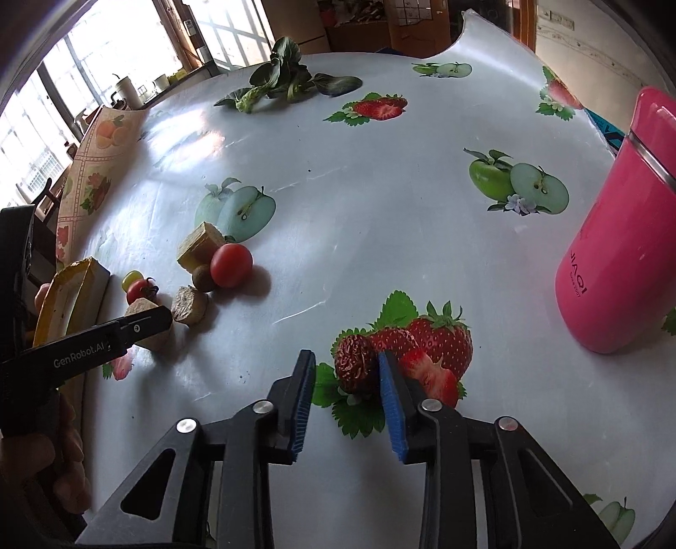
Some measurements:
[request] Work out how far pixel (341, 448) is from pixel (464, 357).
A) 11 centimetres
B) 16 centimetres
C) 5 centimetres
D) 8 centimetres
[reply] D
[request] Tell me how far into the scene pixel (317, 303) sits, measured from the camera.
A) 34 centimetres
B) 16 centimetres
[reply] B
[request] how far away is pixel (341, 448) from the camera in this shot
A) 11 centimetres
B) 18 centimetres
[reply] A
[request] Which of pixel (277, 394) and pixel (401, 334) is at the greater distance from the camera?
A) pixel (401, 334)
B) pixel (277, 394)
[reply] A
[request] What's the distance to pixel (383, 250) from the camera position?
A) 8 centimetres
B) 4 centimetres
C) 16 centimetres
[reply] C
